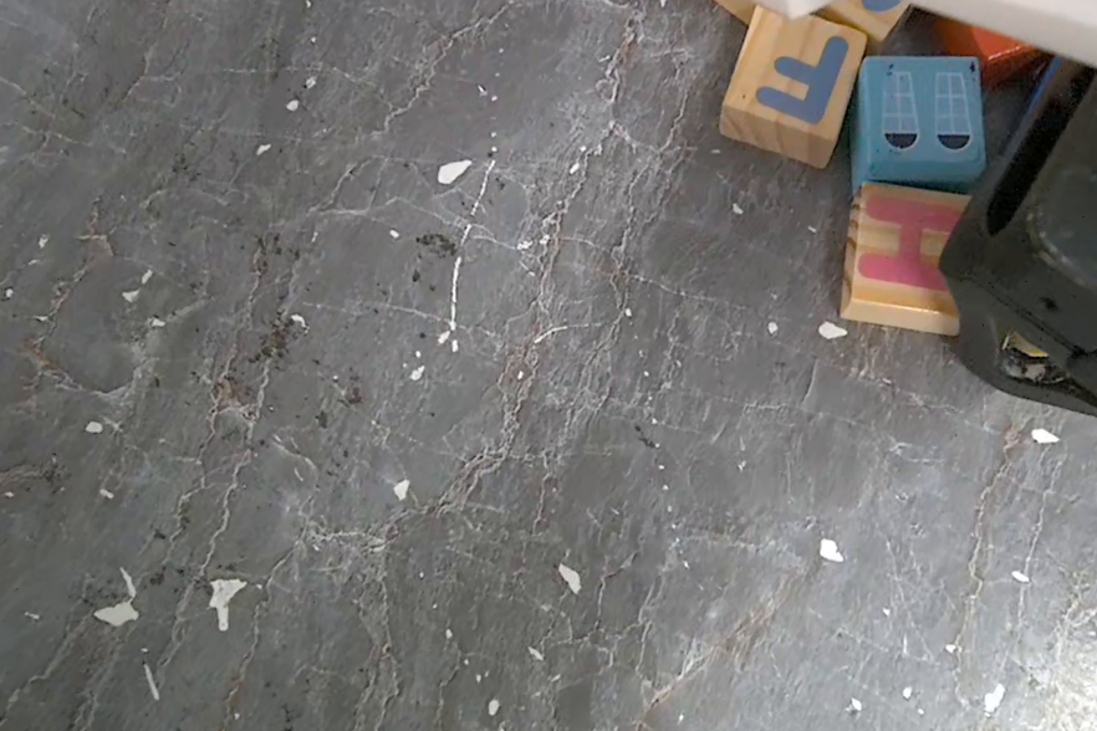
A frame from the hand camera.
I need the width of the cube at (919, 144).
3.1 cm.

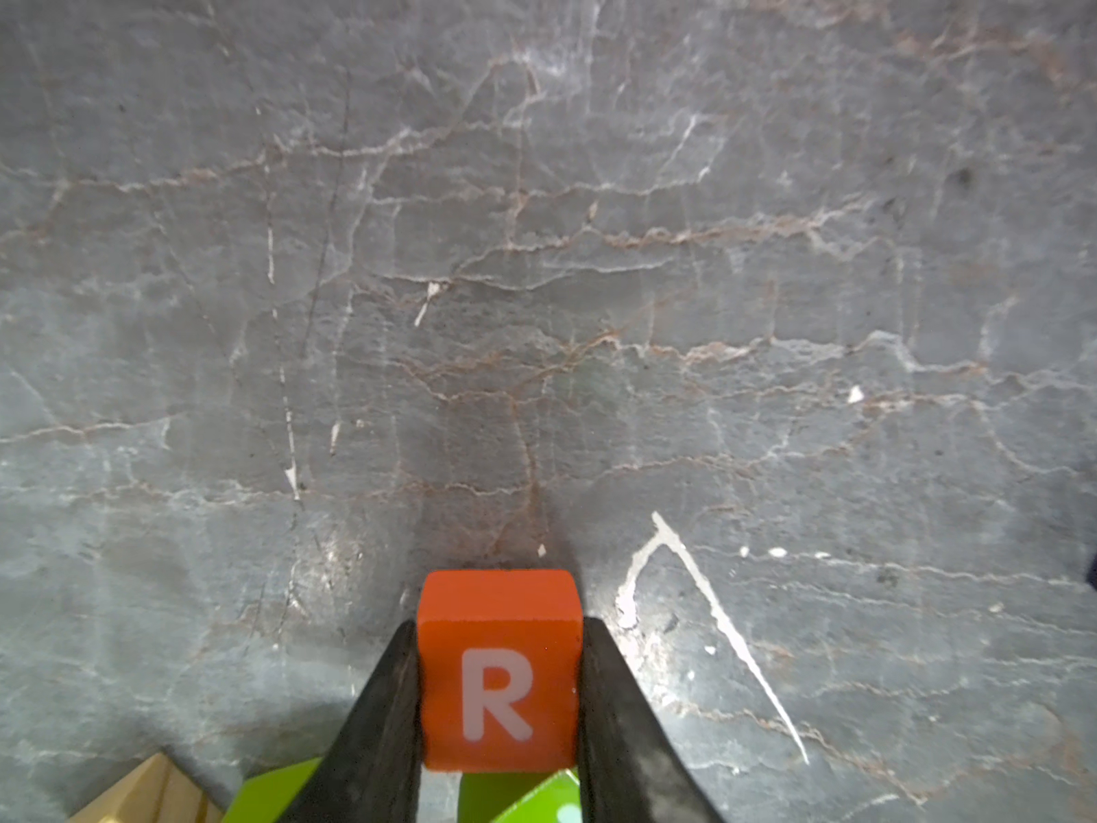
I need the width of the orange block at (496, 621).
2.8 cm.

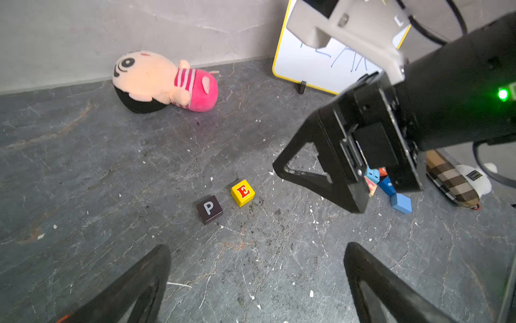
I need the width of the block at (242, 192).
3.2 cm.

